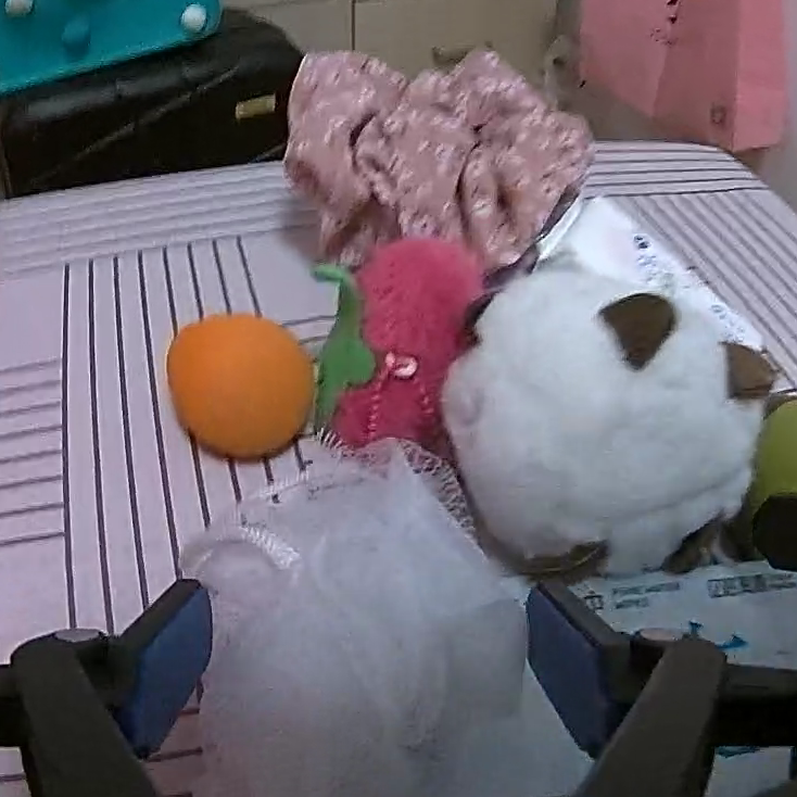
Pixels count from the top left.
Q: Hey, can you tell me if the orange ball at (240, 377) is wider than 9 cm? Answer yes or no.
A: no
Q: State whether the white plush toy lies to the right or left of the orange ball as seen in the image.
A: right
